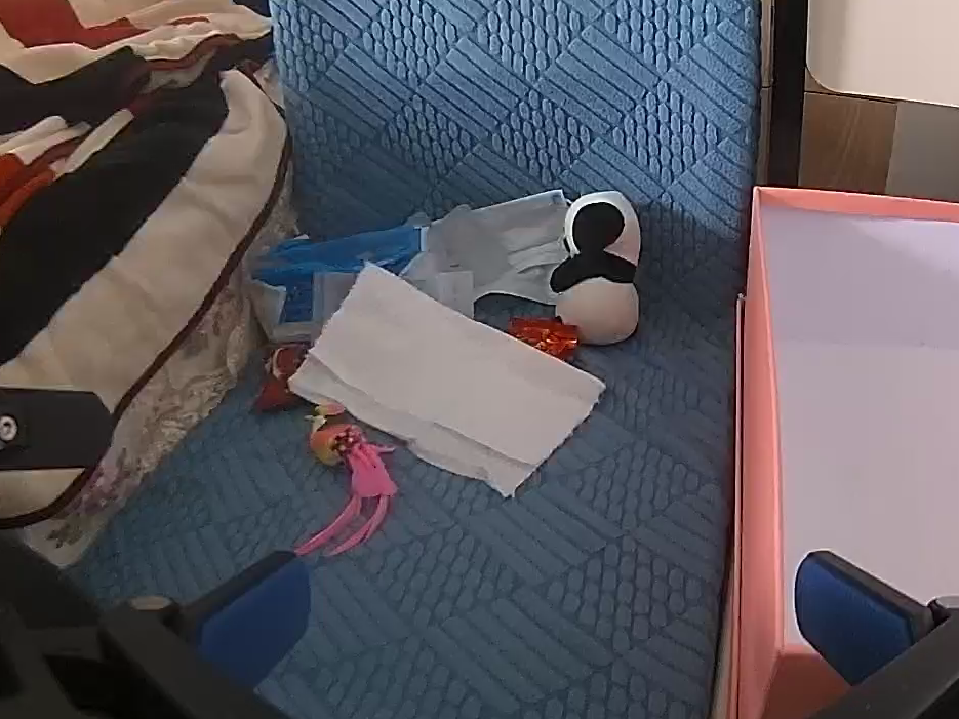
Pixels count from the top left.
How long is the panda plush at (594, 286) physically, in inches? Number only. 4.1
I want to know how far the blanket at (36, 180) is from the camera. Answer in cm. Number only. 43.8
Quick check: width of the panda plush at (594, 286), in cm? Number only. 5.5
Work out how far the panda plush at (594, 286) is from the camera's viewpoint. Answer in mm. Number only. 518
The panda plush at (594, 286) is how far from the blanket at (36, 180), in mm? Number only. 414
